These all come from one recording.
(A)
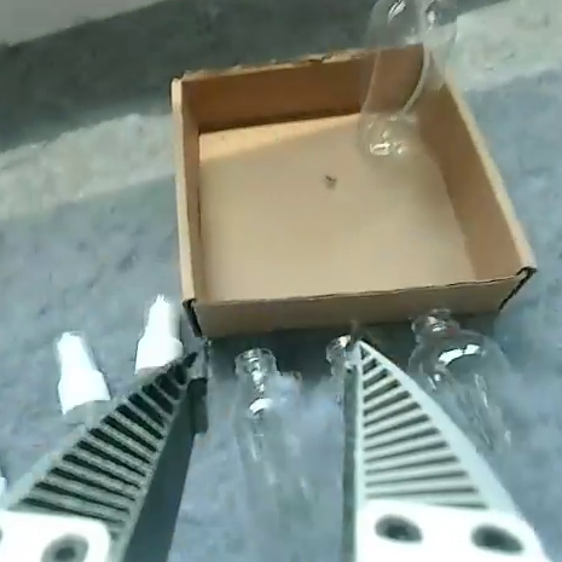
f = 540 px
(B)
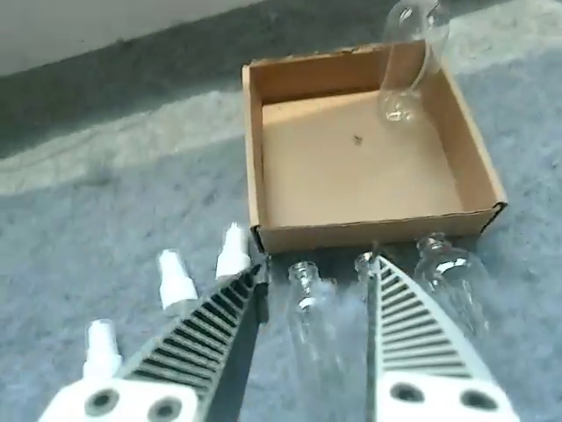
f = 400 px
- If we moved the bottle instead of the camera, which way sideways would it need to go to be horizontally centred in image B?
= left
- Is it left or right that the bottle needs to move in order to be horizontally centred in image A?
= left
